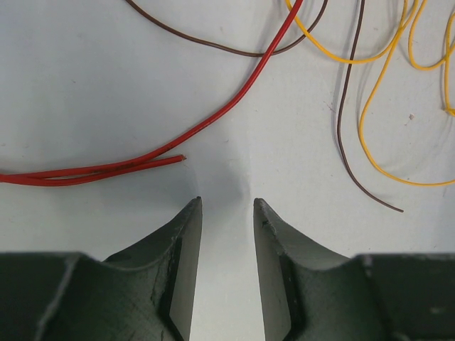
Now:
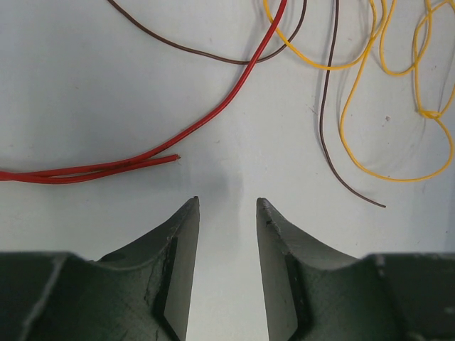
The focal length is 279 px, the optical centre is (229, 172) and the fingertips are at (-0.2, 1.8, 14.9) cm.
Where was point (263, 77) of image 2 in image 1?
[278, 70]
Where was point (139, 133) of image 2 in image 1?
[143, 132]
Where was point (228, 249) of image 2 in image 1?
[235, 254]
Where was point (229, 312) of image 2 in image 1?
[234, 317]
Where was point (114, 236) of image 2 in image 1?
[115, 240]
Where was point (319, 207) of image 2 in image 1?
[332, 210]
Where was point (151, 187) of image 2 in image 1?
[155, 189]
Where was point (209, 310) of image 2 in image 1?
[213, 315]
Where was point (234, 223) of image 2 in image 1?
[241, 227]
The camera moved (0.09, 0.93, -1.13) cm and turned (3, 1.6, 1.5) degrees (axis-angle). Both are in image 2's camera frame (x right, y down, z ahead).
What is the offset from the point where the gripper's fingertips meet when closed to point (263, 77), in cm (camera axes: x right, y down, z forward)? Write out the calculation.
Same point in image 1: (278, 70)
Lens distortion: small
With the camera's turn undone = (278, 70) rotated by (-3, -1.6, -1.5) degrees = (267, 86)
Disparity in y = 86 − 77 = 9 px, too small to triangulate
Depth by eye ≈ 16.7 cm
Right of the camera = (x − centre x) × depth ÷ focal length = (263 − 229) × 16.7 ÷ 279 = 2.0 cm
Down from the camera = (y − centre y) × depth ÷ focal length = (77 − 172) × 16.7 ÷ 279 = -5.7 cm
From the fingertips = (right, down, depth) − fingertips = (2.0, -5.7, 16.7) − (-0.2, 1.8, 14.9) = (2.2, -7.5, 1.8) cm
Between the fingers? no
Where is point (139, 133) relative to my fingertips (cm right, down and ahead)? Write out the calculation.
Same point in image 1: (143, 132)
Lens distortion: small
With the camera's turn undone = (143, 132) rotated by (-3, -1.6, -1.5) degrees = (134, 149)
Disparity in y = 149 − 133 = 16 px
Pixels from centre = 149 − 172 = -23 px
Depth = (focal length × move down − pixels from centre × move ahead) ÷ disparity = (279 × 0.93 − (-23) × (-1.13)) ÷ 16 = (259.47 − 25.99) ÷ 16 = 233.48 ÷ 16 = 14.6 cm
Right of the camera = (x − centre x) × depth ÷ focal length = (139 − 229) × 14.6 ÷ 279 = -4.7 cm
Down from the camera = (y − centre y) × depth ÷ focal length = (133 − 172) × 14.6 ÷ 279 = -2.0 cm
From the fingertips = (right, down, depth) − fingertips = (-4.7, -2.0, 14.6) − (-0.2, 1.8, 14.9) = (-4.5, -3.8, -0.3) cm
Between the fingers? no
